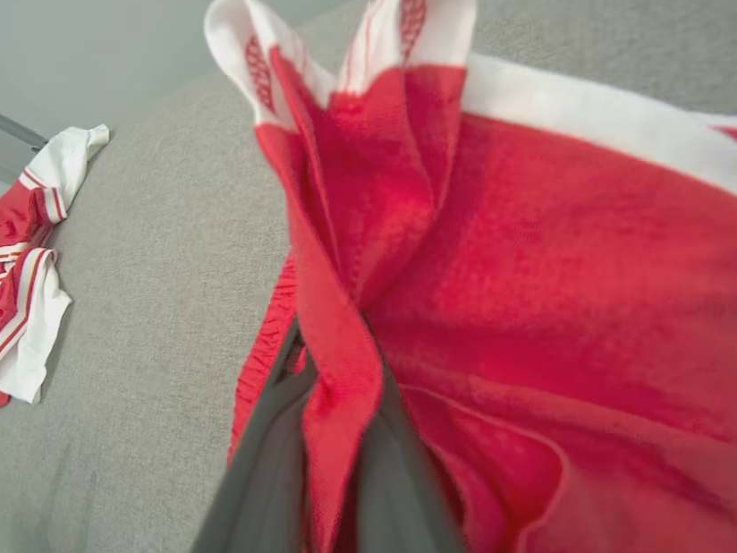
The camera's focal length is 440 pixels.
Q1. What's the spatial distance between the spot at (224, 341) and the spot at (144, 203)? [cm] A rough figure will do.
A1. About 18 cm.

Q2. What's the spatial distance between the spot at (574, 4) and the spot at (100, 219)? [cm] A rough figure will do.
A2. About 40 cm.

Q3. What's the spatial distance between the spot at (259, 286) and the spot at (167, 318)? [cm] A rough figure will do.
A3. About 8 cm.

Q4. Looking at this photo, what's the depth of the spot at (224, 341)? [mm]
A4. About 255 mm.

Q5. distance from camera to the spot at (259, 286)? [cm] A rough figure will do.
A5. About 26 cm.

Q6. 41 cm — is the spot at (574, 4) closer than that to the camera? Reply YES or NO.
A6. YES.

